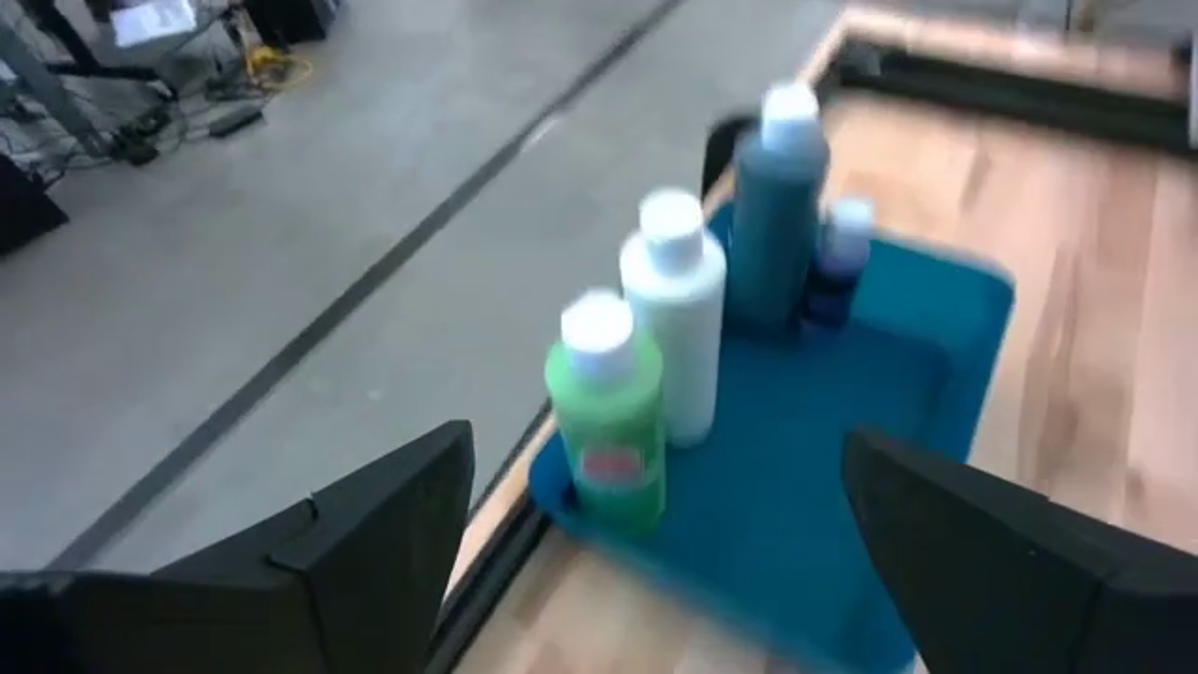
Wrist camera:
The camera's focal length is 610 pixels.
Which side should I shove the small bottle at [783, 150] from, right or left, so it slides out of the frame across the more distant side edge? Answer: Right.
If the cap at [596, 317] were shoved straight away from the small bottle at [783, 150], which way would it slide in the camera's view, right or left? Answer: Left.
